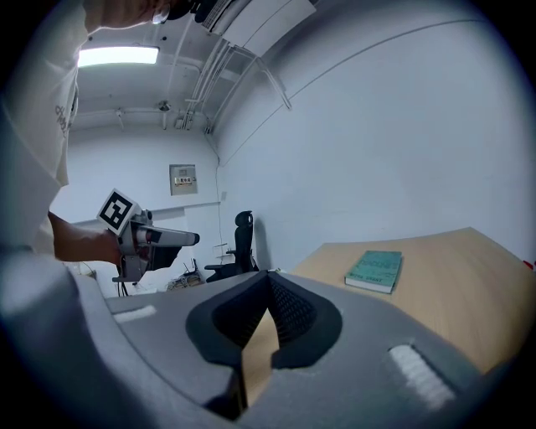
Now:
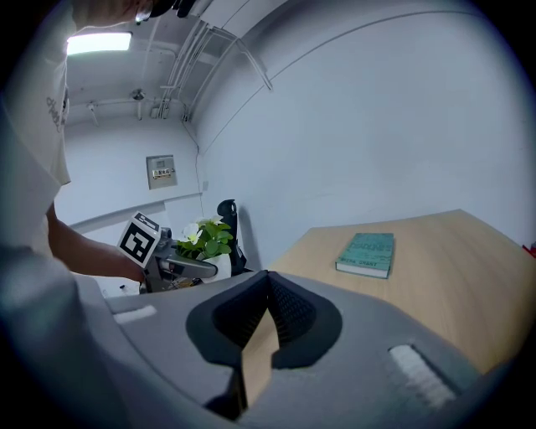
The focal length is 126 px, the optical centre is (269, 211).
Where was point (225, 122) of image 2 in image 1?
[246, 138]
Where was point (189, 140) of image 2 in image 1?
[211, 151]
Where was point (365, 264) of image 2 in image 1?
[371, 280]
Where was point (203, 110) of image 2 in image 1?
[224, 124]
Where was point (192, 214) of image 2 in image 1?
[209, 222]
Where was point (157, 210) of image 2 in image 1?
[177, 215]
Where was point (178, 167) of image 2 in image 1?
[199, 176]
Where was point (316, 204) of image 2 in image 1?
[330, 221]
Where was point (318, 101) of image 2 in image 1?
[334, 122]
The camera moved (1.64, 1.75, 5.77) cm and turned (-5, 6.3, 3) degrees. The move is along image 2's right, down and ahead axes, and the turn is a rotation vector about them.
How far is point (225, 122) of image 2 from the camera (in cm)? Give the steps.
In image 1: (246, 138)
Lens distortion: too large to triangulate
Estimated depth ≈ 132.6 cm
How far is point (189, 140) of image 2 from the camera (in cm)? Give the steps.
In image 1: (211, 151)
Lens distortion: too large to triangulate
Estimated depth ≈ 187.1 cm
